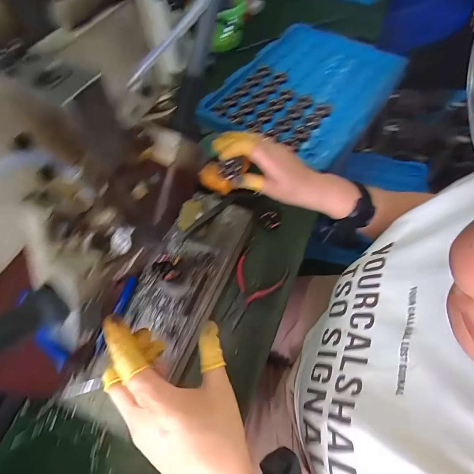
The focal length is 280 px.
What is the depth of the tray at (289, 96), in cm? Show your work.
Endpoints: (197, 118), (406, 60)
Actual size ≈ 43.4 cm
Apparent size = √((406 - 197)² + (118 - 60)²) = 217 px
Depth = focal length × actual size / apparent size = 280 × 43.4 / 217 = 56.0 cm
